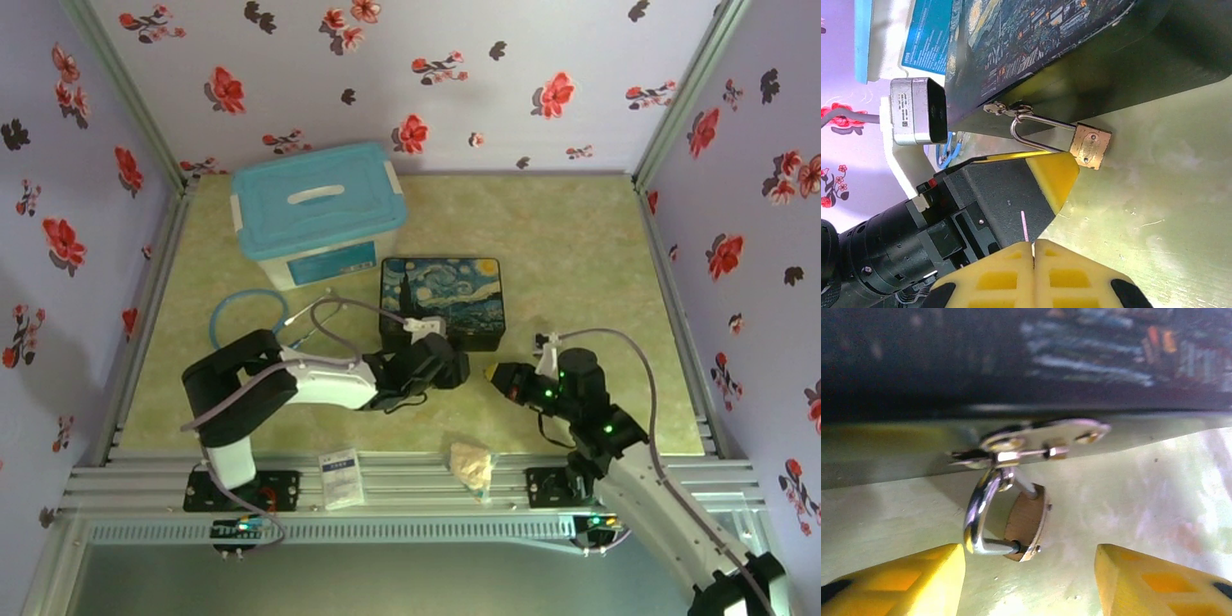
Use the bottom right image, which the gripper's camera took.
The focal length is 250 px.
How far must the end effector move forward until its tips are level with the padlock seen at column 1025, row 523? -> 1.5 centimeters
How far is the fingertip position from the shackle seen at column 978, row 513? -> 2.6 centimeters
